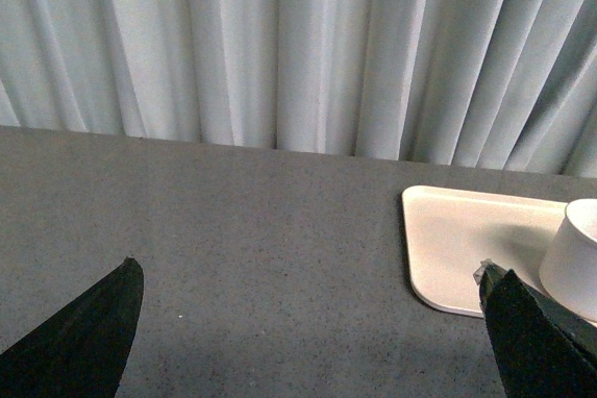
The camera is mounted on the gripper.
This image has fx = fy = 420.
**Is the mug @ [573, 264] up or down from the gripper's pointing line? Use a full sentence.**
In the tool frame, the vertical direction toward the mug @ [573, 264] is down.

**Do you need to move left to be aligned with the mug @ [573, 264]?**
No

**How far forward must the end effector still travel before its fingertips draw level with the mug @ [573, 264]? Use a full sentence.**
Along the tool axis, the mug @ [573, 264] sits beyond the tool tip by 20.8 centimetres.

